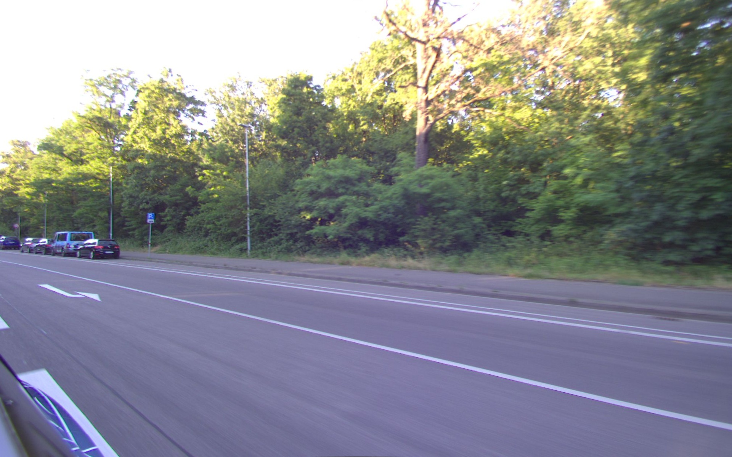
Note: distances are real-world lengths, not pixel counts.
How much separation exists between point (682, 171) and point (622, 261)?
10.7 feet

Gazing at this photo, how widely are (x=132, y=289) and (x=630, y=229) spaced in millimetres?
16851

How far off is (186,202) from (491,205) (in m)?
27.5

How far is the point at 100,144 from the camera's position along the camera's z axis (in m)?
39.2

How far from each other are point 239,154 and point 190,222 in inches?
508

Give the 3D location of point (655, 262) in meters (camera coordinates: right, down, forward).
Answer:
(9.88, 1.15, 12.73)

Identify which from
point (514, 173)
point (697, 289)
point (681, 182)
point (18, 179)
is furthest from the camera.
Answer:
point (18, 179)

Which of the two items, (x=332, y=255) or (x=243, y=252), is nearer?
(x=332, y=255)

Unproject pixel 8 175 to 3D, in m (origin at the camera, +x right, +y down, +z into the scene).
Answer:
(-68.14, -9.80, 73.73)

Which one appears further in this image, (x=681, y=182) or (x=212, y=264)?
(x=212, y=264)

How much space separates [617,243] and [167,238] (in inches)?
1354

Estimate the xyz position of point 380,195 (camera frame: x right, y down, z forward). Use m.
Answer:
(1.06, -1.63, 19.99)

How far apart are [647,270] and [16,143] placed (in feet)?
336

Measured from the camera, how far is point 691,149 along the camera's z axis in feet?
37.6

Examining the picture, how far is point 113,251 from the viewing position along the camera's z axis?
2780 cm

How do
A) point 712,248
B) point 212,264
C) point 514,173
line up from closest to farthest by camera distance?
1. point 712,248
2. point 514,173
3. point 212,264

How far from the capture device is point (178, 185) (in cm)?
3350

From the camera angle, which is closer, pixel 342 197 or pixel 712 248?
pixel 712 248

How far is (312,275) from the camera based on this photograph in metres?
15.8

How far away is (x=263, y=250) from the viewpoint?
25326 mm

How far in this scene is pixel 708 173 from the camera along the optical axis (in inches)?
465

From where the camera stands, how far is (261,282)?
13.9m

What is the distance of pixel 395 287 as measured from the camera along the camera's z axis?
12.9 m
